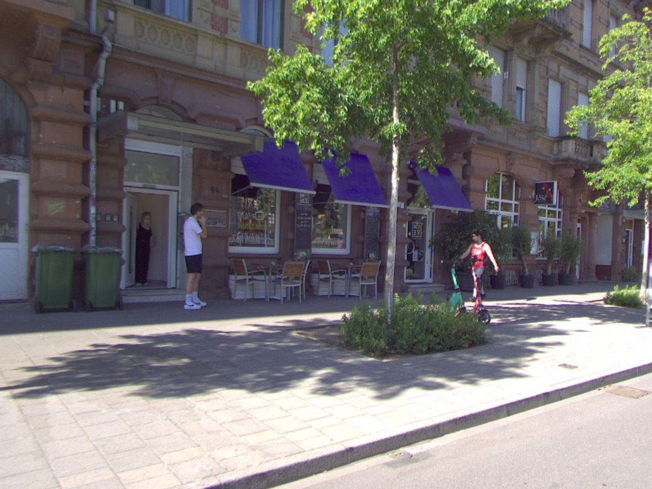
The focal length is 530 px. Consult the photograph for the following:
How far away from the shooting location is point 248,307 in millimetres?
10307

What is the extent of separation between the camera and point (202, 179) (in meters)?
11.4

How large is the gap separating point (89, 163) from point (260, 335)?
4.77 metres

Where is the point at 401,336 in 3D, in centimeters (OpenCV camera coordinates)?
(103, 119, 714)

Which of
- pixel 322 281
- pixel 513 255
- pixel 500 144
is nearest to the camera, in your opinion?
pixel 322 281

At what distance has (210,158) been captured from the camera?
1144 centimetres

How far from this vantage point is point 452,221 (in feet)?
51.5

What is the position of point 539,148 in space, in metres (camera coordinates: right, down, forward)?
(7.46, -3.22, 18.24)

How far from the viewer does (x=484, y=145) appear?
16521mm

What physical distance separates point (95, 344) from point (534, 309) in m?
8.97

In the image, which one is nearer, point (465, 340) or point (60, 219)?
point (465, 340)

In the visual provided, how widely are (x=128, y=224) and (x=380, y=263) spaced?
18.4 ft

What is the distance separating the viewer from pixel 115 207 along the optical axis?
10379mm

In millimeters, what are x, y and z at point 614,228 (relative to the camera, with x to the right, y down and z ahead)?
(13328, -750, 23765)

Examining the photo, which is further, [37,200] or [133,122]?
[37,200]

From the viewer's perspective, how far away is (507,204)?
748 inches

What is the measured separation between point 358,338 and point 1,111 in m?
6.93

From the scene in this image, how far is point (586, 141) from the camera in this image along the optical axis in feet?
65.2

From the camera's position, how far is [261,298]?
11.7m

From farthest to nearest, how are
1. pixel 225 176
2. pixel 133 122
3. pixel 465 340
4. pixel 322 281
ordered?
pixel 322 281
pixel 225 176
pixel 133 122
pixel 465 340

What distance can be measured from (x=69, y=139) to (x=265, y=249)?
4617 millimetres

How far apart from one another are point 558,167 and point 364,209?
384 inches

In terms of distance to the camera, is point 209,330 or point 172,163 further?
point 172,163
